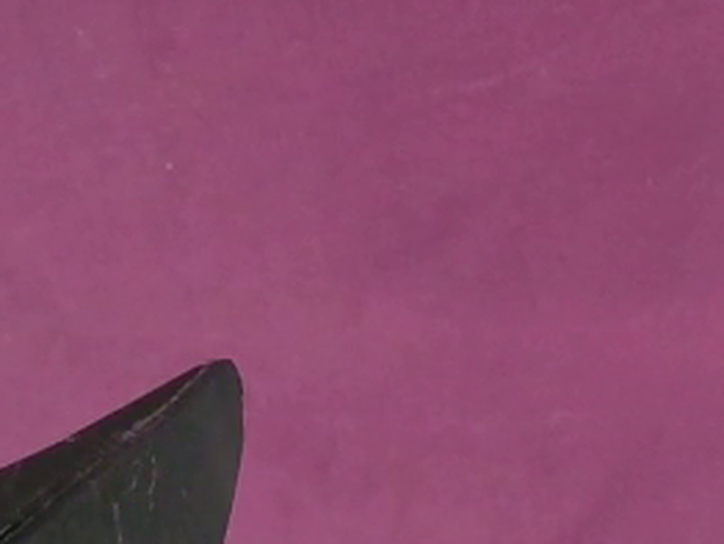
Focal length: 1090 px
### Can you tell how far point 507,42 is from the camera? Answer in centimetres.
approximately 23.1 centimetres

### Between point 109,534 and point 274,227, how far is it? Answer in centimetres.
approximately 16.5 centimetres

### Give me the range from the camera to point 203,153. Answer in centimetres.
approximately 26.3 centimetres

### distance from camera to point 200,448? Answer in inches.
approximately 5.4 inches

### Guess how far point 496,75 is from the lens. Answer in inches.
approximately 9.3 inches

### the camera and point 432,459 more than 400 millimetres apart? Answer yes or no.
no

